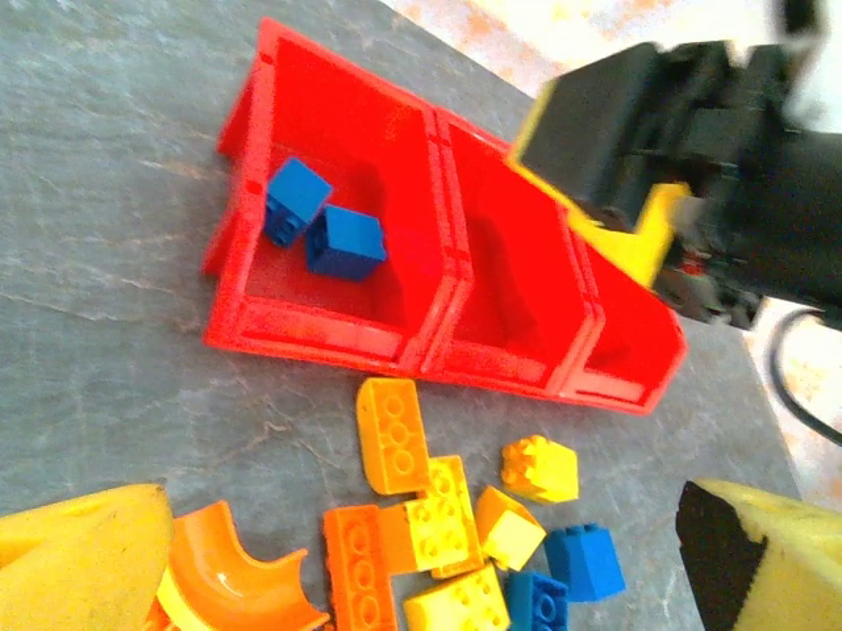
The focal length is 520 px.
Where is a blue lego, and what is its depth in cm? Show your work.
Position in the image: (583, 559)
Endpoints: (552, 572), (616, 554)
Size in pixels = √((616 − 552)² + (572 − 554)²) = 66 px
True size ≈ 4.3 cm
Distance = focal length × true size / size in pixels = 520 × 4.3 / 66 = 33.9 cm
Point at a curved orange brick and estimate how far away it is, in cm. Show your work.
Position in the image: (238, 592)
Endpoints: (182, 594), (306, 551)
Size in pixels = √((306 − 182)² + (594 − 551)²) = 131 px
True size ≈ 5.6 cm
Distance = focal length × true size / size in pixels = 520 × 5.6 / 131 = 22.2 cm
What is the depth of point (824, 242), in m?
0.154
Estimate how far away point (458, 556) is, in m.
0.260
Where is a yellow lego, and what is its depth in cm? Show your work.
Position in the image: (513, 533)
Endpoints: (478, 512), (533, 552)
Size in pixels = √((533 − 478)² + (552 − 512)²) = 68 px
True size ≈ 4.0 cm
Distance = focal length × true size / size in pixels = 520 × 4.0 / 68 = 30.6 cm
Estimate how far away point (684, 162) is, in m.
0.163
